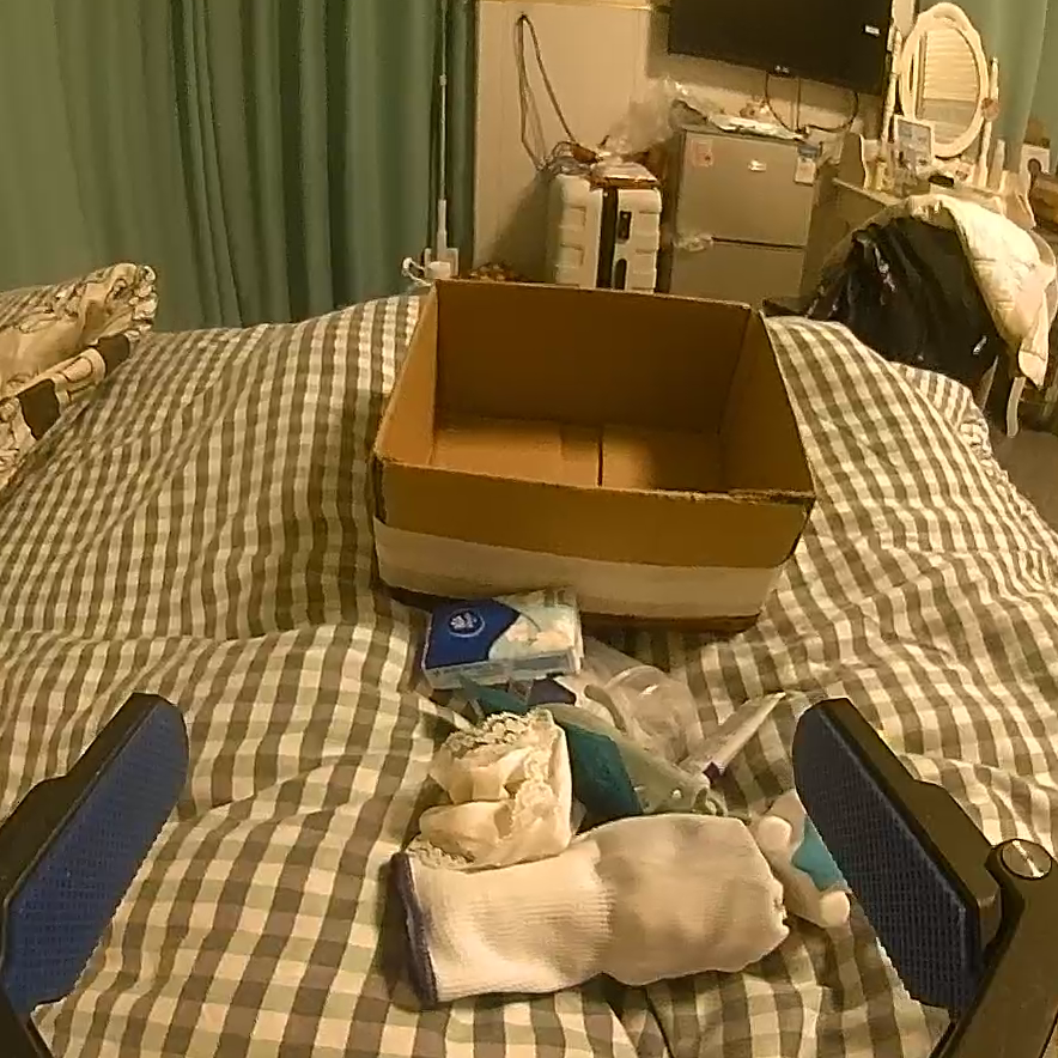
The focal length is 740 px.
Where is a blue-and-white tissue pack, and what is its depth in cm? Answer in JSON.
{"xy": [503, 634], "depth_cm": 33.7}
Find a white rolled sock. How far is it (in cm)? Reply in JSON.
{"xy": [596, 907], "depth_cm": 19.8}
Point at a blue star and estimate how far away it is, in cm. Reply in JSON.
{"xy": [806, 865], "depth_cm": 20.4}
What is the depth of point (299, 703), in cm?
30.6
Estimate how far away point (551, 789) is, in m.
0.231
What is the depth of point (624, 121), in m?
1.941
